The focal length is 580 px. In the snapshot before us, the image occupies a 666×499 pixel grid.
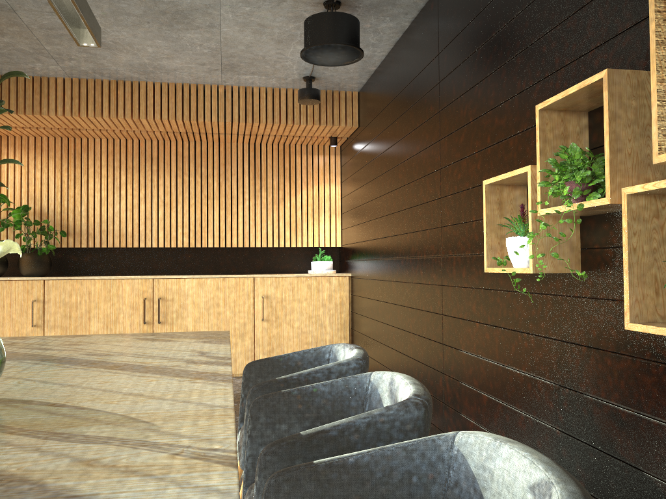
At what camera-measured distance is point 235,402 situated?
5.82 metres

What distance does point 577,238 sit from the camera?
2641 mm

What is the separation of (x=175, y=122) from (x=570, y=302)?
17.5ft

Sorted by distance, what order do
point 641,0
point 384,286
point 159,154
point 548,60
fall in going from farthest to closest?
point 159,154
point 384,286
point 548,60
point 641,0

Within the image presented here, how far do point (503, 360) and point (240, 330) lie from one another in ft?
14.5

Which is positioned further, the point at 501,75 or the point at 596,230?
the point at 501,75

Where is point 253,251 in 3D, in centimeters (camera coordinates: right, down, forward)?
(-111, 3, 807)

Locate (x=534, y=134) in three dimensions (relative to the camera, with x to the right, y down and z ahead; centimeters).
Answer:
(106, -60, 304)

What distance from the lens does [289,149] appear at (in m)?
8.20

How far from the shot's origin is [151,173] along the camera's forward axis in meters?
7.67

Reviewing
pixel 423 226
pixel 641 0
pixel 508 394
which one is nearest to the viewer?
pixel 641 0

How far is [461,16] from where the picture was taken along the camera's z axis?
3.97 m

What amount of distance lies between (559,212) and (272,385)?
57.4 inches

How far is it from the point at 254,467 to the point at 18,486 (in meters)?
1.28

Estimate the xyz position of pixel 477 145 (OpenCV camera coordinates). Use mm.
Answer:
(931, -674, 3727)

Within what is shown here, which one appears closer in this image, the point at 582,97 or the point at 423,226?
the point at 582,97

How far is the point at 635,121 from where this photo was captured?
2099 mm

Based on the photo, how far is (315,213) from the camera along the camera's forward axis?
804cm

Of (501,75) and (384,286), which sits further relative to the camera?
(384,286)

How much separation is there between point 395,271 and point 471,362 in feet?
5.95

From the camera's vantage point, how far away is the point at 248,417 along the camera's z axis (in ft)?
7.84

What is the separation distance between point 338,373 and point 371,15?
3373 mm

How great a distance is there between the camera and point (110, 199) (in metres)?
7.54
